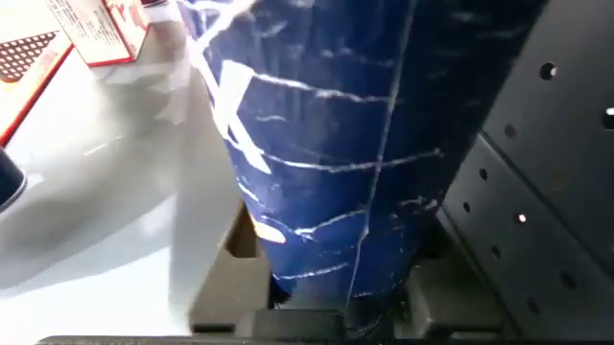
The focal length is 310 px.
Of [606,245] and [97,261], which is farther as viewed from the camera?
[97,261]

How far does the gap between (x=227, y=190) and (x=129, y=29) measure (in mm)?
243

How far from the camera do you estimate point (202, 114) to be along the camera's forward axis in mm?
237

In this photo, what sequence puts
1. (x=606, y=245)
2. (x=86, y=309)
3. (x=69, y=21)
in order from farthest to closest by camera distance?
(x=69, y=21), (x=86, y=309), (x=606, y=245)

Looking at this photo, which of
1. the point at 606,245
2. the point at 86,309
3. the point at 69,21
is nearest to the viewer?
the point at 606,245

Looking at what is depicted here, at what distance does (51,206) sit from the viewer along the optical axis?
18.5cm

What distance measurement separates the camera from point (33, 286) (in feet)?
0.498

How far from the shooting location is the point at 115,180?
0.639 feet

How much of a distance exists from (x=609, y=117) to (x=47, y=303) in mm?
229

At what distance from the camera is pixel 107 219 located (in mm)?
175

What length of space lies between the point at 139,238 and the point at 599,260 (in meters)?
0.196

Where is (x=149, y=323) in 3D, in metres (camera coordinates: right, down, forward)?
(-0.067, 0.066, 0.136)

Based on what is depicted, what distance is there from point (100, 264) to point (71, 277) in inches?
0.53

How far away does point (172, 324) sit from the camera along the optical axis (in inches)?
5.31

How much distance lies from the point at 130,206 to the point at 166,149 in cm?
4.8

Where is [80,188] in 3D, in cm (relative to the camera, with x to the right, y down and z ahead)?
(-13.8, 1.0, 19.3)

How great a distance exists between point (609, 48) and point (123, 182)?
0.748 feet

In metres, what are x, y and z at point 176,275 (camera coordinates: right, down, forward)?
(-0.061, 0.050, 0.150)

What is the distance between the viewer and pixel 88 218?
17.7 centimetres

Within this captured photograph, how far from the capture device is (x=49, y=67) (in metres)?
0.320

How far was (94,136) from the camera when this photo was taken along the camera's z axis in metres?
0.229

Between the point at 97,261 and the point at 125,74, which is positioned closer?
the point at 97,261

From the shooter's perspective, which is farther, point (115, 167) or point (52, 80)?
point (52, 80)
